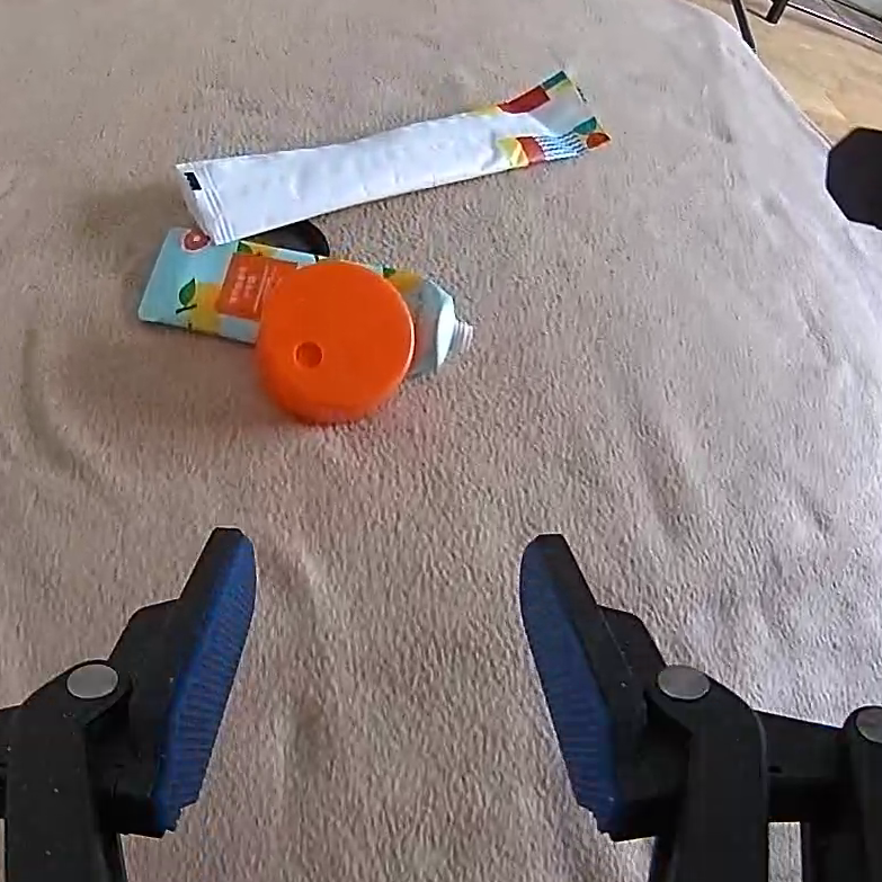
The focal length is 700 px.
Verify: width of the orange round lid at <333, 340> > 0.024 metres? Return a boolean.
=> True
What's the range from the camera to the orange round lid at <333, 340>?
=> 8 inches from the camera.
